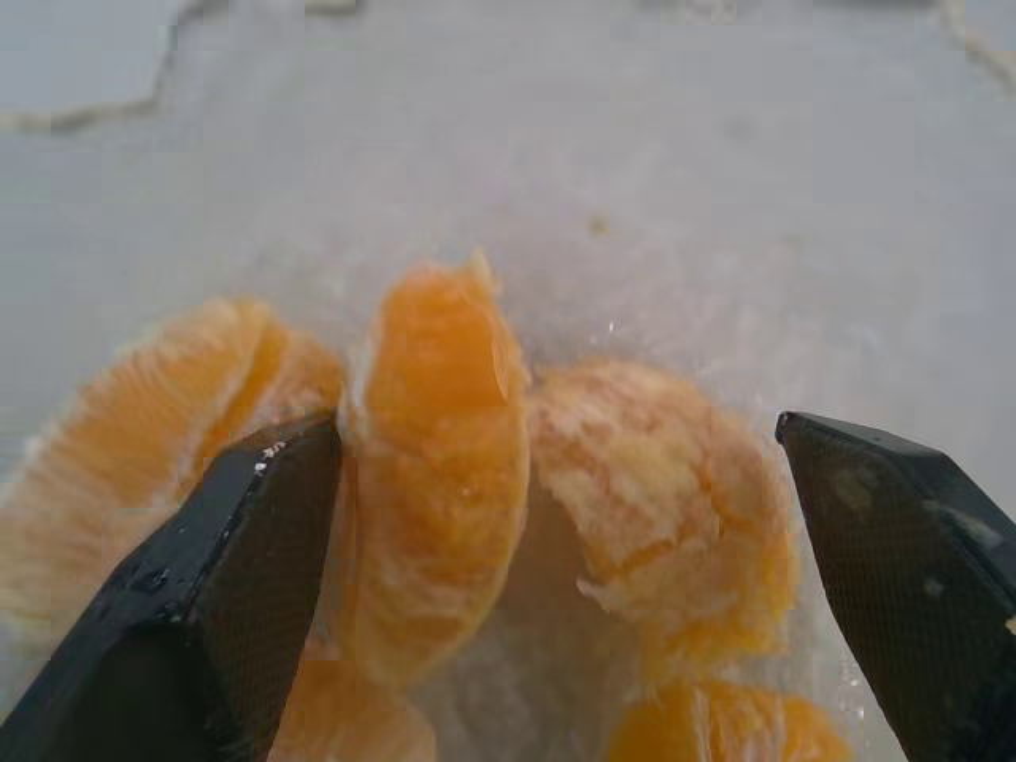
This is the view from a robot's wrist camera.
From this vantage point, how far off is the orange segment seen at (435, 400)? 8.6 cm
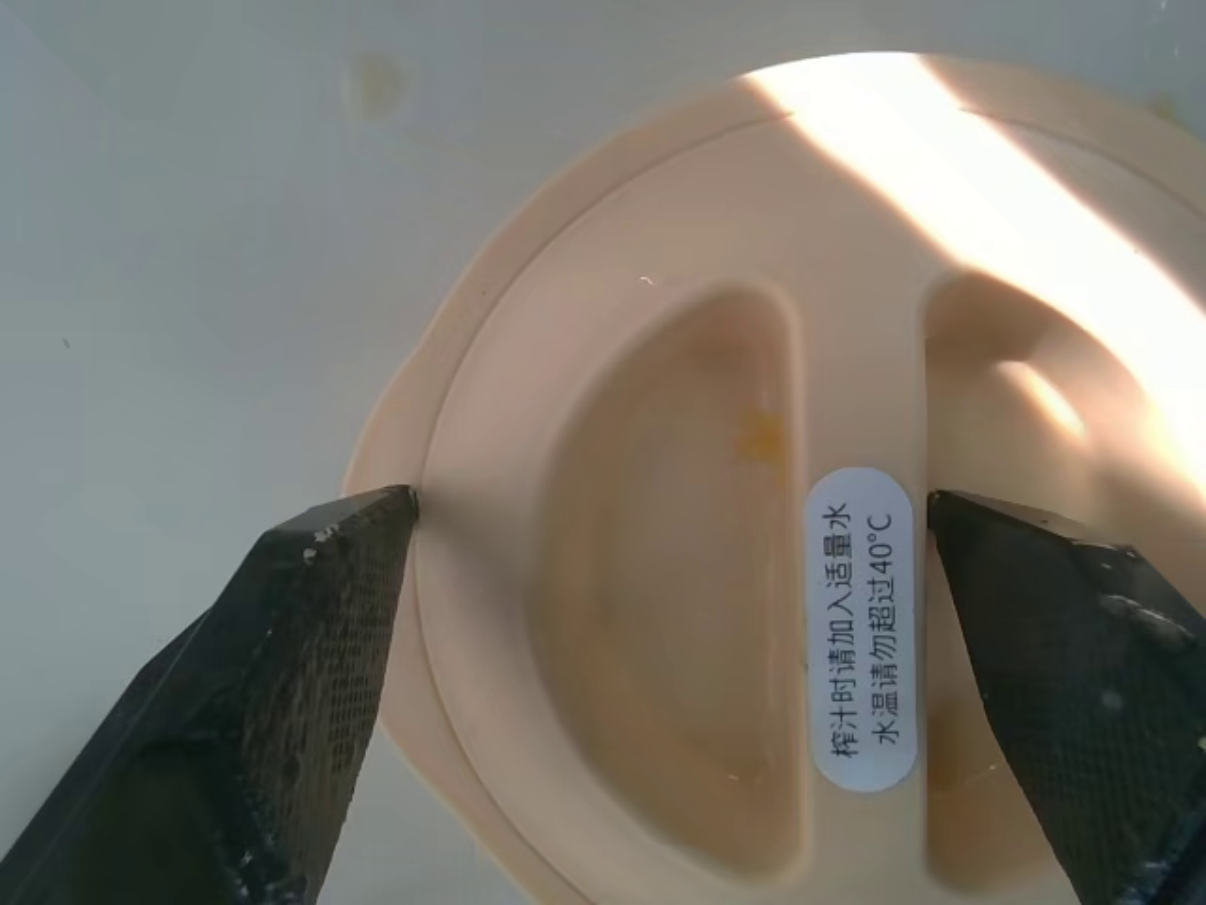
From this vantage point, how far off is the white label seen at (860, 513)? 8.8 cm
